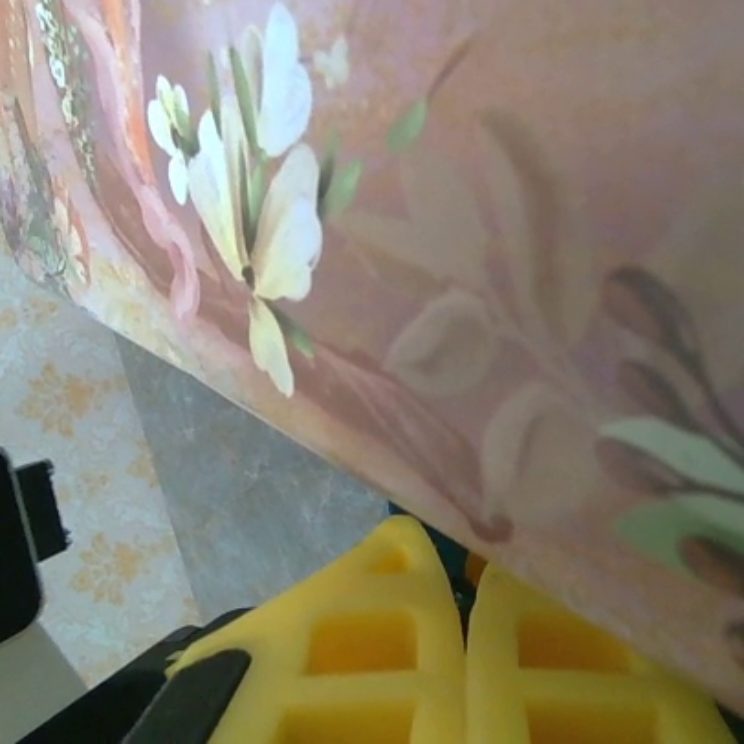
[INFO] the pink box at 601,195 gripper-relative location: 0.4 inches to the right, 2.2 inches up, 0.7 inches back
